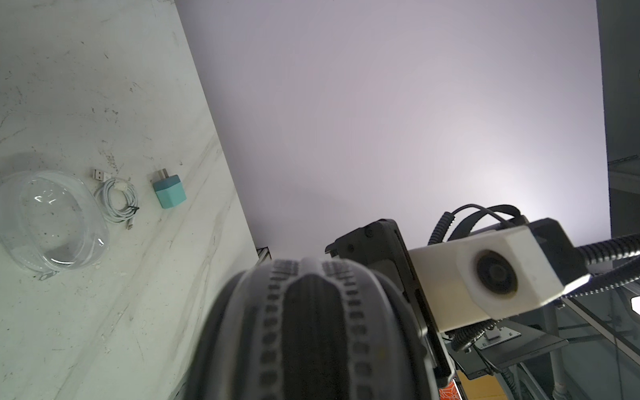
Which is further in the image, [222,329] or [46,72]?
[46,72]

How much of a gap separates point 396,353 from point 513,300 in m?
0.10

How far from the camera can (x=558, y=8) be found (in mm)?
616

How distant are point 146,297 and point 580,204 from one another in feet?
3.30

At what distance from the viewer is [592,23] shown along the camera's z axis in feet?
2.02

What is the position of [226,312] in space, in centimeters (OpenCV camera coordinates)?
(-2.5, 2.7, 7.1)

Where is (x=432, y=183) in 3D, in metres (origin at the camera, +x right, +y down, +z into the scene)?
(0.312, -0.044, 0.756)

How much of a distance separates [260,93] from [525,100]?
687 millimetres

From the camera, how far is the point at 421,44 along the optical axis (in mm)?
666

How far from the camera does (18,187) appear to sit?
269 mm

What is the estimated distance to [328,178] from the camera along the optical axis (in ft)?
2.57

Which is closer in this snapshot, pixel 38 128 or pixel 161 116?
pixel 38 128

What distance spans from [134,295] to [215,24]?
0.66m

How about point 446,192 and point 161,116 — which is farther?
point 446,192

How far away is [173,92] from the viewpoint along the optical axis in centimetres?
56.1

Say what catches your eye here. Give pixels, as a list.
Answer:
- zipper (310,345)

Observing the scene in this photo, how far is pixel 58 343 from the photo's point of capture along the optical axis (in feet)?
0.92

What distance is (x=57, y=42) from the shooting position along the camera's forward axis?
1.113 feet
